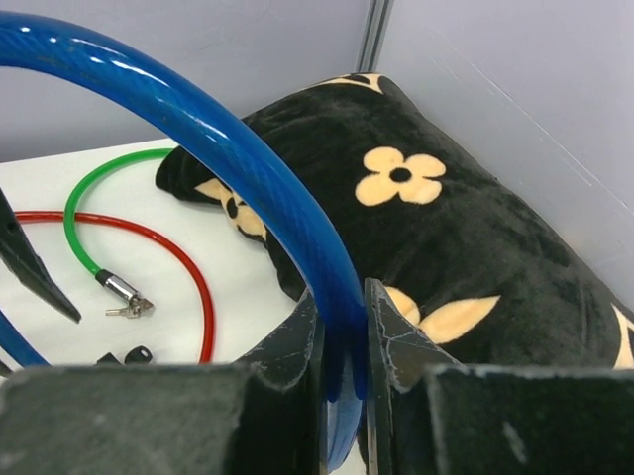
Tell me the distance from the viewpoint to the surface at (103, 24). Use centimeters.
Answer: Approx. 63.3 centimeters
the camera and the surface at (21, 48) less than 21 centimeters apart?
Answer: Yes
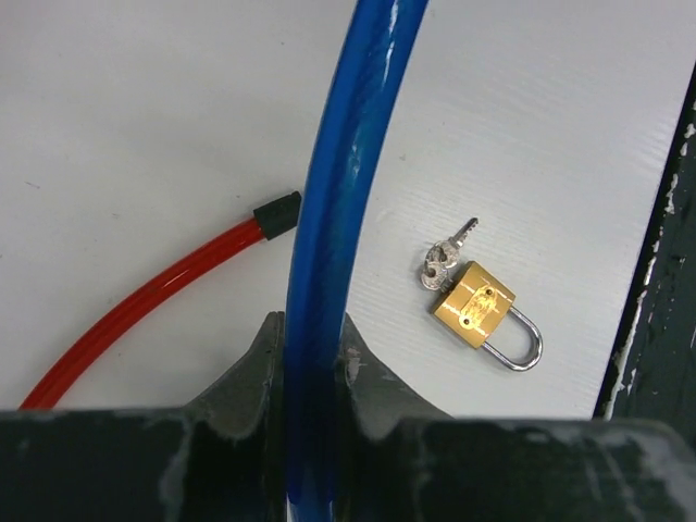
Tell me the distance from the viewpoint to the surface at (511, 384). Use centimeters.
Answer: Approx. 26.3 centimeters
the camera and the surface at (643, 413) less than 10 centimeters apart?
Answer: No
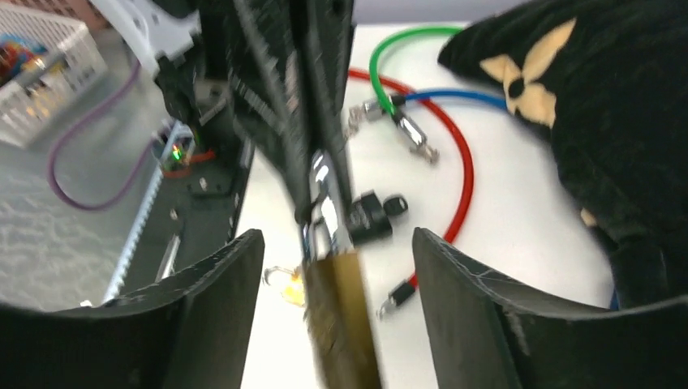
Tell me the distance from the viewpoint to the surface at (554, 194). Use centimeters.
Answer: Approx. 42.9 centimeters
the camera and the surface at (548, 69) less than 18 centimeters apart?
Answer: No
